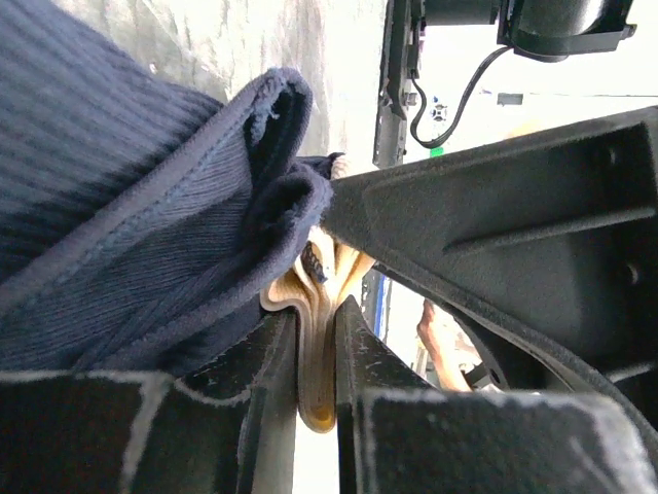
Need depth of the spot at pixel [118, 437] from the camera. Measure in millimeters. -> 33 mm
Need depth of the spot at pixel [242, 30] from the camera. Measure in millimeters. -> 114 mm
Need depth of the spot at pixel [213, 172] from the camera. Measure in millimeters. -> 87 mm
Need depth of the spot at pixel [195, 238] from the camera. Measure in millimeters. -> 90 mm
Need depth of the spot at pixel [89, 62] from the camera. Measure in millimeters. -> 68 mm
